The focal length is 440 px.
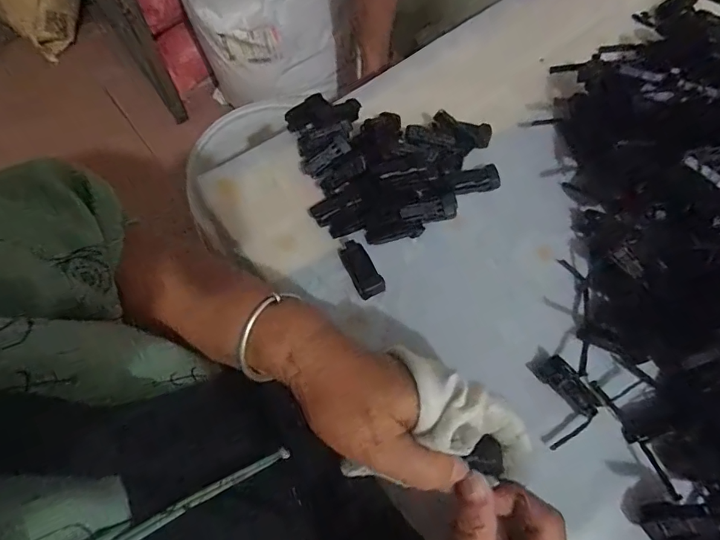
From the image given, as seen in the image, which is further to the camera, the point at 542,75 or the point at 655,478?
the point at 542,75

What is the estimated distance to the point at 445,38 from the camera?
18.67 inches

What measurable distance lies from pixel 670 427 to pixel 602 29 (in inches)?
16.91

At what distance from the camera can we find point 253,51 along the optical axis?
903 mm

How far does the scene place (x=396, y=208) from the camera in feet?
1.223

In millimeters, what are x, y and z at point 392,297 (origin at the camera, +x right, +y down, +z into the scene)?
(27, 22, 355)

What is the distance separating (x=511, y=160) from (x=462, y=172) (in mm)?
53

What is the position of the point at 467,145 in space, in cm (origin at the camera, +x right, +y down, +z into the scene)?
(10.1, -11.7, 41.4)

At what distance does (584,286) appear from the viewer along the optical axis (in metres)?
0.363

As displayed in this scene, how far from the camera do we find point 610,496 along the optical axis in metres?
0.297

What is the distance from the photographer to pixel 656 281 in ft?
1.108

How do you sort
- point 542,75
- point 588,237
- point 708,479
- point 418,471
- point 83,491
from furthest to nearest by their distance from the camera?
1. point 542,75
2. point 588,237
3. point 708,479
4. point 418,471
5. point 83,491

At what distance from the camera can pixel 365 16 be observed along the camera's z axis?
3.167ft

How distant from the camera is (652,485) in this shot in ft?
0.993

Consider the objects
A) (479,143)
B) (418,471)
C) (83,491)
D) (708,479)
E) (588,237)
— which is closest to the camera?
(83,491)

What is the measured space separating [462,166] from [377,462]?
0.927 feet

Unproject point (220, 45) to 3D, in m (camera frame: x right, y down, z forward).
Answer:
(-0.285, -0.460, 0.901)

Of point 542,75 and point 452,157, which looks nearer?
point 452,157

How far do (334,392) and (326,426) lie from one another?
17mm

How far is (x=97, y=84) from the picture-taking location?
1228mm

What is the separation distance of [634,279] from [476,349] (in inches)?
5.41

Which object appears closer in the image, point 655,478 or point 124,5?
point 655,478

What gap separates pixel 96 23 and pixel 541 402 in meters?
1.334
